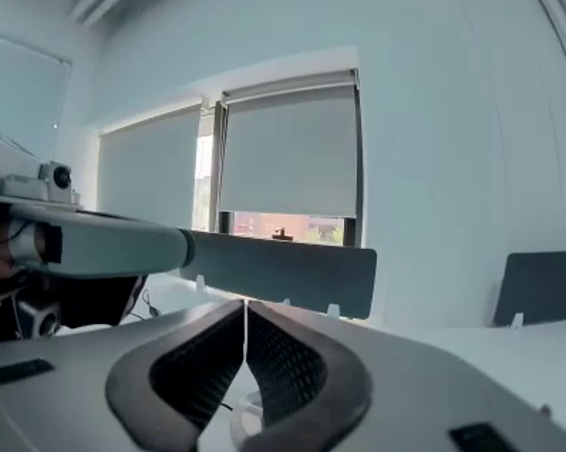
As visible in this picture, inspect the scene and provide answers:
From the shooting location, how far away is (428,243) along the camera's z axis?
683mm

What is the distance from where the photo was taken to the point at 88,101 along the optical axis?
4.125ft

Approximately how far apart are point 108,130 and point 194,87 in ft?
3.562

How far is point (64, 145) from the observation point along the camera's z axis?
1181 millimetres

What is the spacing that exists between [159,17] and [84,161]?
137.7cm

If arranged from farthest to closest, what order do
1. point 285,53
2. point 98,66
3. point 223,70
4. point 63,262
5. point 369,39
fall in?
point 98,66, point 223,70, point 285,53, point 369,39, point 63,262

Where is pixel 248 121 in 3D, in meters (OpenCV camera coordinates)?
(-0.175, -0.551, 1.039)

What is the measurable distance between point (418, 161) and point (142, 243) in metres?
0.818

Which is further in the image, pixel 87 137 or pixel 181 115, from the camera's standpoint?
pixel 87 137

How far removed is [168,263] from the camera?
118 mm

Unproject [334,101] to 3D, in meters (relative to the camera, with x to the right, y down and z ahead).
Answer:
(0.258, -0.574, 0.908)

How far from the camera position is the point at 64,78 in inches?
39.28

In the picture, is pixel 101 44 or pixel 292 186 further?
pixel 101 44

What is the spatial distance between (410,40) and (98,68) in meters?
2.408

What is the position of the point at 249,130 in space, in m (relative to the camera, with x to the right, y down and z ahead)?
(-0.168, -0.502, 1.043)

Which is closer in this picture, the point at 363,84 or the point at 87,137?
the point at 363,84

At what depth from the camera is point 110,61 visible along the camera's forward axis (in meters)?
1.172

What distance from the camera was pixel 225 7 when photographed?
0.822m

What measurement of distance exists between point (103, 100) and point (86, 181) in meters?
0.740

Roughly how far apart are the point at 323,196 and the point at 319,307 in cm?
48.0

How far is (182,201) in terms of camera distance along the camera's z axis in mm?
1147

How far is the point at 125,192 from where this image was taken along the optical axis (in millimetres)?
1322

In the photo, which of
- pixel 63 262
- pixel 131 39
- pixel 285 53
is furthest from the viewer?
pixel 131 39
